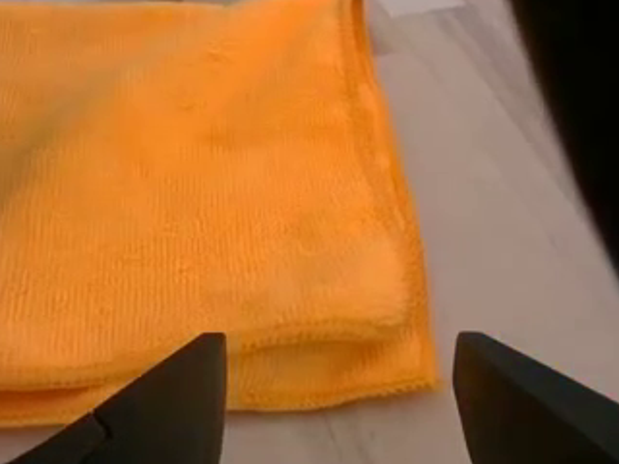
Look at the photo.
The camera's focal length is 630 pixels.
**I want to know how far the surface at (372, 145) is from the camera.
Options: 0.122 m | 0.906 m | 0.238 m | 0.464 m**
0.238 m

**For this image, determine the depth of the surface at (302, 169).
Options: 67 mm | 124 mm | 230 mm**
230 mm

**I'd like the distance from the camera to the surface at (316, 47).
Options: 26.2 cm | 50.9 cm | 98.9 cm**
26.2 cm

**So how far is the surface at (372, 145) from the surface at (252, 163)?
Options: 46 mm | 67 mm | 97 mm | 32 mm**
46 mm

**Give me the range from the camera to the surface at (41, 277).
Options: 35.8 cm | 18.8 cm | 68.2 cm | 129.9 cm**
18.8 cm

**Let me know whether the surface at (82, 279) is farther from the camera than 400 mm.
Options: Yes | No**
No

